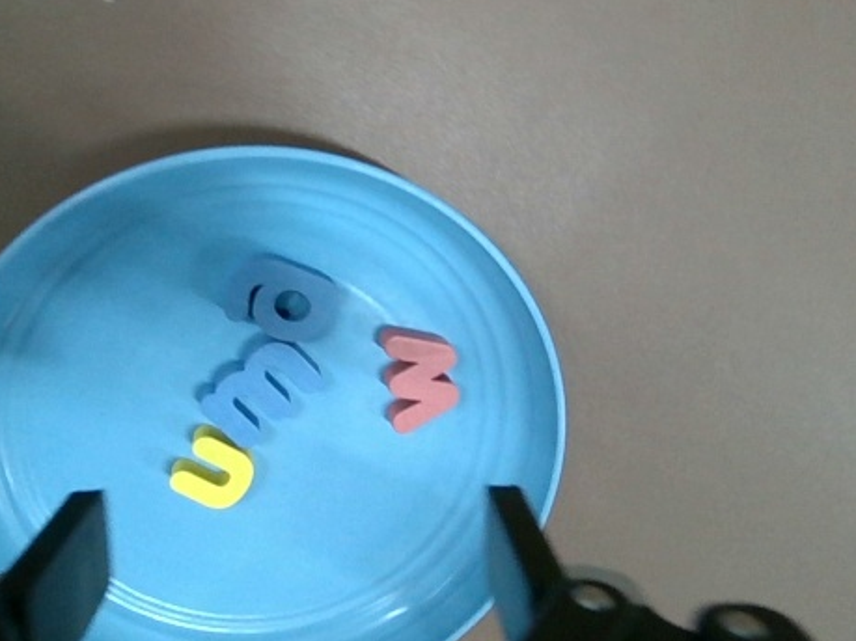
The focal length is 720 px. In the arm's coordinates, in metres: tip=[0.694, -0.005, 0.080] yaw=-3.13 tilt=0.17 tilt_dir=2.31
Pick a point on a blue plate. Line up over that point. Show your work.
Blue plate: pixel (344, 572)
Spot straight below the gripper: (283, 374)
Gap right in the picture ≈ 0.018 m
Gap up in the picture ≈ -0.079 m
Picture right, in the arm's axes = (cos(yaw), sin(yaw)) = (cos(-3.13), sin(-3.13)) = (-1.000, -0.012)
Picture up, in the arm's axes = (-sin(yaw), cos(yaw)) = (0.012, -1.000)
Move = gap right · picture right + gap up · picture up = 0.018 · (-1.000, -0.012) + (-0.079) · (0.012, -1.000) = (-0.019, 0.079) m
Target = tip + move = (0.694, -0.005) + (-0.019, 0.079) = (0.675, 0.074) m
Distance to move = √((-0.019)² + 0.079²) = 0.081 m
Lined up before moving (within 0.02 m)? 0.081 ≥ 0.02, so no
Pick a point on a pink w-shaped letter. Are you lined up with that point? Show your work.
Pink w-shaped letter: pixel (422, 354)
Spot straight below the gripper: (283, 374)
Gap right in the picture ≈ 0.045 m
Gap up in the picture ≈ 0.003 m
Picture right, in the arm's axes = (cos(yaw), sin(yaw)) = (cos(-3.13), sin(-3.13)) = (-1.000, -0.012)
Picture up, in the arm's axes = (-sin(yaw), cos(yaw)) = (0.012, -1.000)
Move = gap right · picture right + gap up · picture up = 0.045 · (-1.000, -0.012) + 0.003 · (0.012, -1.000) = (-0.045, -0.004) m
Target = tip + move = (0.694, -0.005) + (-0.045, -0.004) = (0.649, -0.009) m
Distance to move = √((-0.045)² + (-0.004)²) = 0.045 m
Lined up (within 0.02 m)? 0.045 ≥ 0.02, so no
